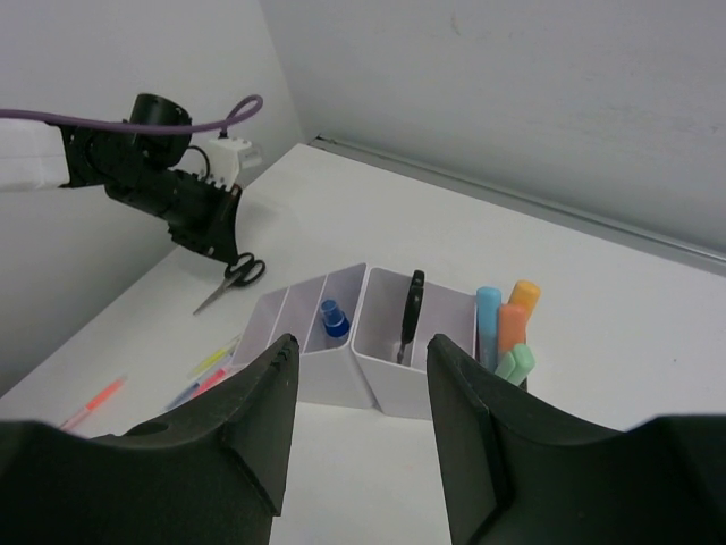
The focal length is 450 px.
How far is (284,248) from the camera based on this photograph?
65.5 cm

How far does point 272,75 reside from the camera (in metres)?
0.830

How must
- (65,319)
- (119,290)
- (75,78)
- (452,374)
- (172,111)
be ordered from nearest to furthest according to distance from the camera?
(452,374)
(172,111)
(75,78)
(65,319)
(119,290)

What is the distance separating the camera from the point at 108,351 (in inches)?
23.32

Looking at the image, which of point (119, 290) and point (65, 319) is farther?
point (119, 290)

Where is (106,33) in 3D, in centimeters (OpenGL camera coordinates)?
(-35.7, 32.9, -59.9)

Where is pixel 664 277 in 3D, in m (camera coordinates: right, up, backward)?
(0.338, -0.002, -0.506)

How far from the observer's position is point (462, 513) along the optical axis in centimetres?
9.7

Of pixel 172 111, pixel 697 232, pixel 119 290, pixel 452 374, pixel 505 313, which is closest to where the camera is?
pixel 452 374

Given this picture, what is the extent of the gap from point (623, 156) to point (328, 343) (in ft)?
1.408

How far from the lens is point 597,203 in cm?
61.4

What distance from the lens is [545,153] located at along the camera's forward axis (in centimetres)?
61.3

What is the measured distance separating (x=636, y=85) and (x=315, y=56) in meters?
0.504

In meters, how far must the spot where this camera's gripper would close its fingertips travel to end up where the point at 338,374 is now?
0.274

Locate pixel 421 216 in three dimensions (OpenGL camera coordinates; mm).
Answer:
(76, 86, -644)

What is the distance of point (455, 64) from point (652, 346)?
1.409ft

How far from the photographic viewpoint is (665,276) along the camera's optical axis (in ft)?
1.663

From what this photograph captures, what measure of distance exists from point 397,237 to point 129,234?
0.449 meters

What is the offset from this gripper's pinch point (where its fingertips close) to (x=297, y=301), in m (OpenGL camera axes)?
(-0.073, -0.004, -0.326)

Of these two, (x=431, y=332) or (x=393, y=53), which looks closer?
(x=431, y=332)

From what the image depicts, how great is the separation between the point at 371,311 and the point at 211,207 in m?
0.250

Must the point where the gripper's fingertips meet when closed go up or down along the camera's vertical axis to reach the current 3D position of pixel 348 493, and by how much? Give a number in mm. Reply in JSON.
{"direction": "down", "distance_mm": 184}

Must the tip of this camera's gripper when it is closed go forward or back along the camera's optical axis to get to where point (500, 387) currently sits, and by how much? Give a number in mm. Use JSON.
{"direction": "back", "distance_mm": 53}

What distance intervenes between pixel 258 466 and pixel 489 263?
51.0 centimetres

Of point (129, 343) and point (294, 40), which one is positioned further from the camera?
point (294, 40)

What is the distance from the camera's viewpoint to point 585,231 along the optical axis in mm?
585

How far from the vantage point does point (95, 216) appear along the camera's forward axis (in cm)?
67.8
